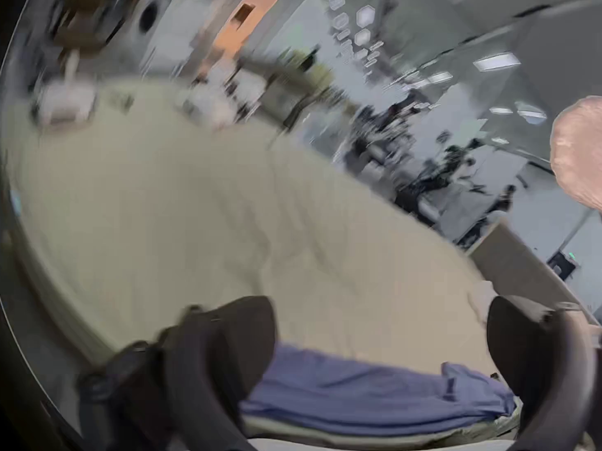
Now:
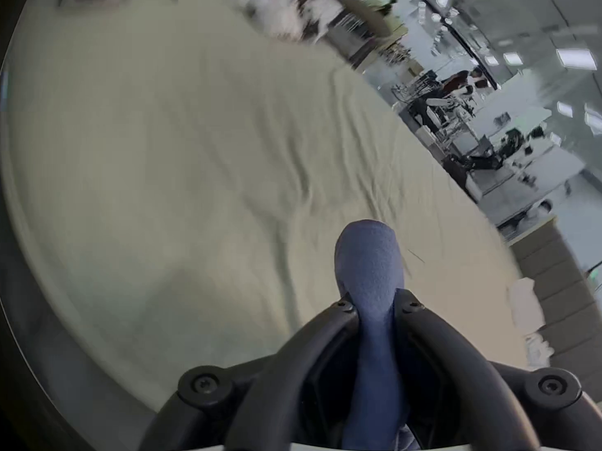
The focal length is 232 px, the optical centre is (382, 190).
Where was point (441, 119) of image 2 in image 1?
[385, 151]
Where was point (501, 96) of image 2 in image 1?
[436, 116]
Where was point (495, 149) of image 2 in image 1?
[441, 167]
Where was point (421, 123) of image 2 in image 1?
[367, 159]
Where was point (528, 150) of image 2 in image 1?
[471, 161]
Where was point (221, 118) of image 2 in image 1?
[194, 209]
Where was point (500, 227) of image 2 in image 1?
[462, 240]
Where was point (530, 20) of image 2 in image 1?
[451, 37]
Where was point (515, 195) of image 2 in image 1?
[471, 205]
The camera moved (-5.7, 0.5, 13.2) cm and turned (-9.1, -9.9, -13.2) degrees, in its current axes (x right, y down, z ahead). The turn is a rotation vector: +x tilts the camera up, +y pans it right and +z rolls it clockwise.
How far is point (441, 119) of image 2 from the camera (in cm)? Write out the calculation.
In image 1: (385, 151)
Lens distortion: small
Corrected for the turn = (385, 151) rotated by (9.1, 9.9, 13.2) degrees = (440, 117)
Shift in y = 117 − 119 = -2 px, too small to triangulate
Depth by eye ≈ 430.9 cm
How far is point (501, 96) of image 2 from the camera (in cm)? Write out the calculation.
In image 1: (436, 116)
Lens distortion: too large to triangulate
Depth by eye ≈ 542.5 cm
